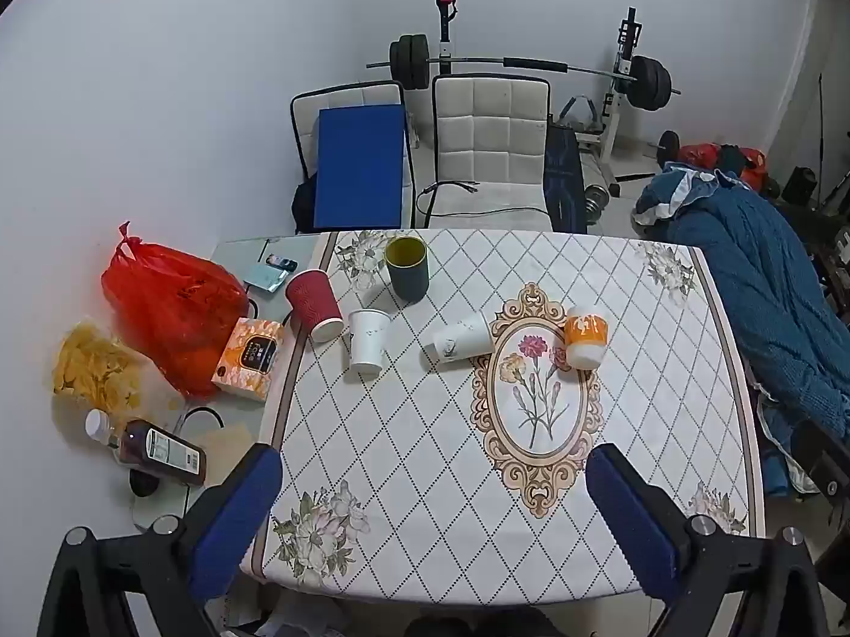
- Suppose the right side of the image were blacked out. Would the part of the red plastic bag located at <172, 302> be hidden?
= no
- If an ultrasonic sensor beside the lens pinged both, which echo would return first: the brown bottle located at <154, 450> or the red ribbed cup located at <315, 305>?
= the brown bottle
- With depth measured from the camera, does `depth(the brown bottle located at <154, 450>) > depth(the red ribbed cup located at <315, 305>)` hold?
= no
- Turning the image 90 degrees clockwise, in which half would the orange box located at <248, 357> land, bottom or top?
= top
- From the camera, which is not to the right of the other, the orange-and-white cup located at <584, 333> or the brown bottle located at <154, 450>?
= the brown bottle
